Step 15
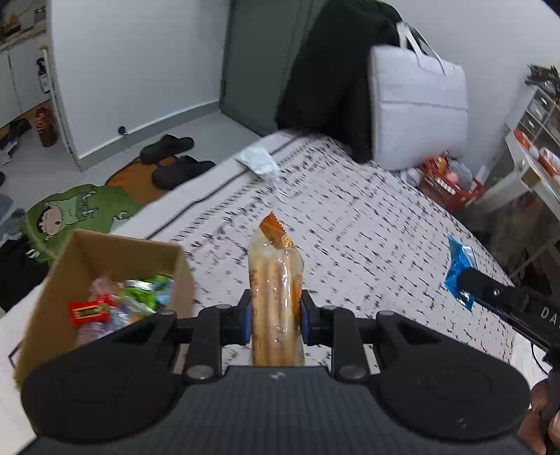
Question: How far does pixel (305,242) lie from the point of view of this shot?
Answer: 0.401 m

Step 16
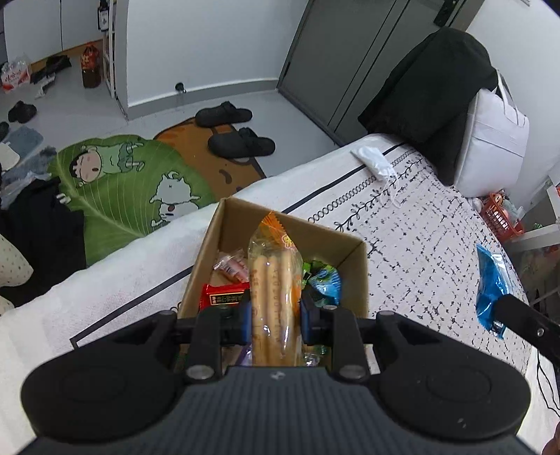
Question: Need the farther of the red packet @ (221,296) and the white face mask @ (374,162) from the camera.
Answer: The white face mask

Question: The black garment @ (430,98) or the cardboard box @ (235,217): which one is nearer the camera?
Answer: The cardboard box

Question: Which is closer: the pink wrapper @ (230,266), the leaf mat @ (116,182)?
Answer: The pink wrapper

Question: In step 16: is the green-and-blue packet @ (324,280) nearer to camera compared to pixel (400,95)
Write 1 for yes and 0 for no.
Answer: 1

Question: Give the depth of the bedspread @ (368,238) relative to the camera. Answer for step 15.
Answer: 0.422 m

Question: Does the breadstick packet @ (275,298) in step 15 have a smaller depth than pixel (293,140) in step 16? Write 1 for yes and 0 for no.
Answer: 1

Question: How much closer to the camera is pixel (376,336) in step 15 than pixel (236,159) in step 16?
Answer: 0.955 m

